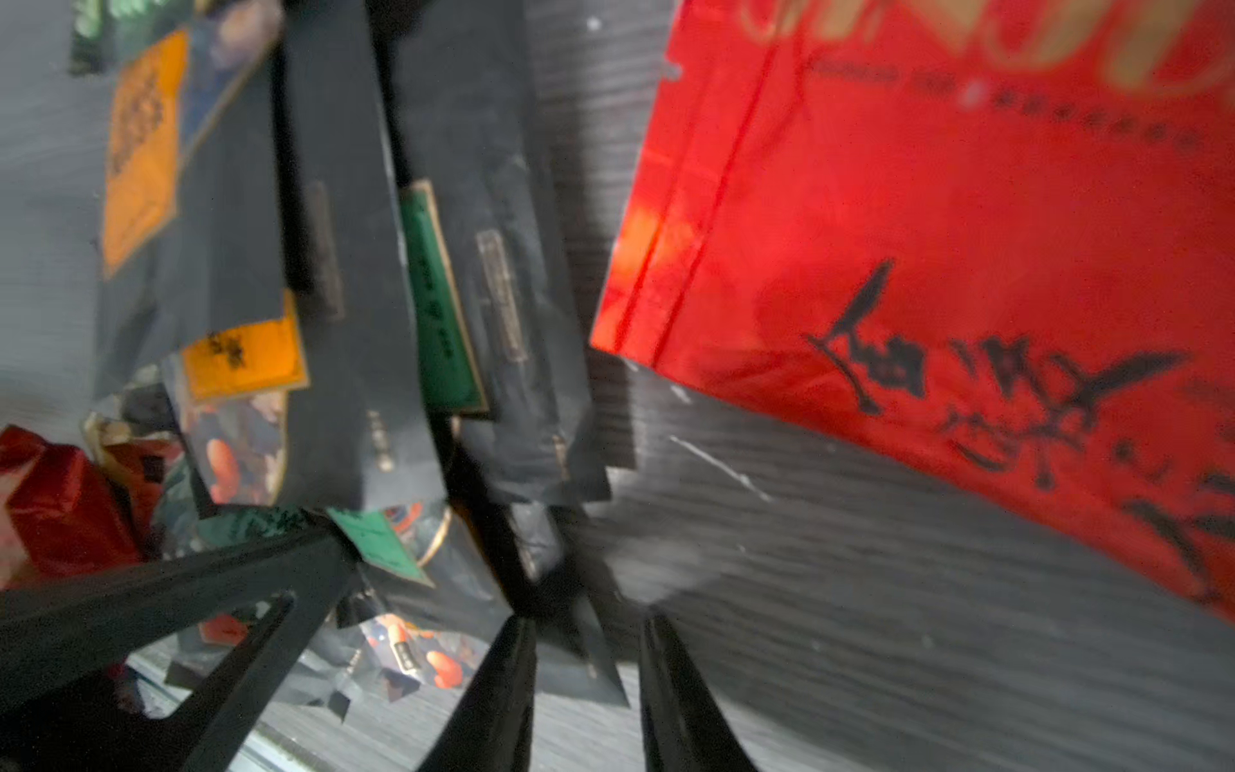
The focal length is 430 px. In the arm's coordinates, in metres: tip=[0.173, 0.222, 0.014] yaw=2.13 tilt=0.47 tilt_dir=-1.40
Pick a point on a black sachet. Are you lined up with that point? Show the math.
Black sachet: at (588, 668)
Going straight down, the gripper lands at: (603, 634)
Offset right in the picture ≈ -0.003 m
Offset up in the picture ≈ -0.008 m
Picture right, in the arm's axes = (cos(yaw), sin(yaw)) = (cos(2.13), sin(2.13)) = (-0.531, 0.848)
Picture up, in the arm's axes = (-sin(yaw), cos(yaw)) = (-0.848, -0.531)
Move = offset right × picture right + offset up × picture up = -0.003 × (-0.531, 0.848) + (-0.008) × (-0.848, -0.531) = (0.008, 0.002) m
Goal = tip + move = (0.173, 0.222) + (0.008, 0.002) = (0.181, 0.224) m
Distance to move = √(0.008² + 0.002²) = 0.008 m
Lined up (within 0.02 m)? 0.008 < 0.02, so yes
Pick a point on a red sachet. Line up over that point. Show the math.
Red sachet: at (935, 267)
Going straight down, the gripper lands at: (603, 634)
Offset right in the picture ≈ 0.044 m
Offset up in the picture ≈ 0.075 m
Picture right, in the arm's axes = (cos(yaw), sin(yaw)) = (cos(2.13), sin(2.13)) = (-0.531, 0.848)
Picture up, in the arm's axes = (-sin(yaw), cos(yaw)) = (-0.848, -0.531)
Move = offset right × picture right + offset up × picture up = 0.044 × (-0.531, 0.848) + 0.075 × (-0.848, -0.531) = (-0.087, -0.003) m
Goal = tip + move = (0.173, 0.222) + (-0.087, -0.003) = (0.086, 0.219) m
Distance to move = √((-0.087)² + (-0.003)²) = 0.087 m
Lined up already (within 0.02 m)? 0.087 ≥ 0.02, so no
